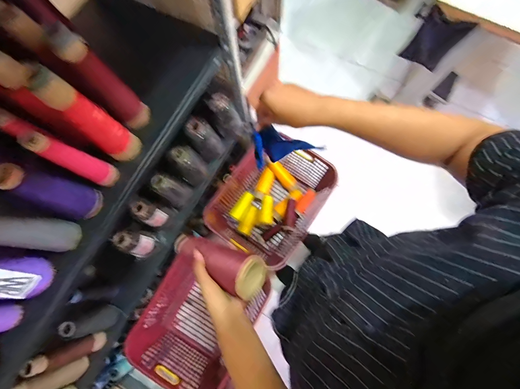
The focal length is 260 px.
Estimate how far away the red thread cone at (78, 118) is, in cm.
46.3
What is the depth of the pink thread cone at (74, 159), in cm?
47.5
